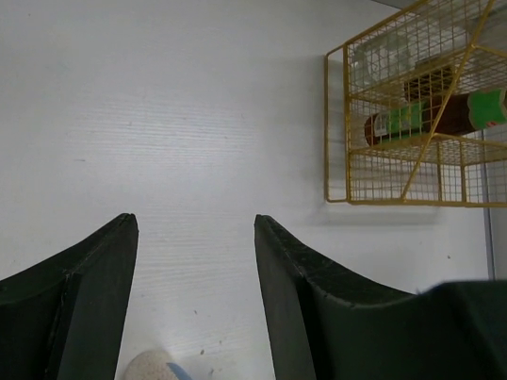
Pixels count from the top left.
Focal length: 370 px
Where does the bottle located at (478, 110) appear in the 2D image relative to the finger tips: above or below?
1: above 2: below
1
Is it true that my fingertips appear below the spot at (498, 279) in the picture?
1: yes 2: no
2
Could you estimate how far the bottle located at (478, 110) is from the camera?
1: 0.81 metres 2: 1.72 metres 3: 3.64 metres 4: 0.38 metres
4
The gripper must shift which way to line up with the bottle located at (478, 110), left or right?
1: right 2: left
1
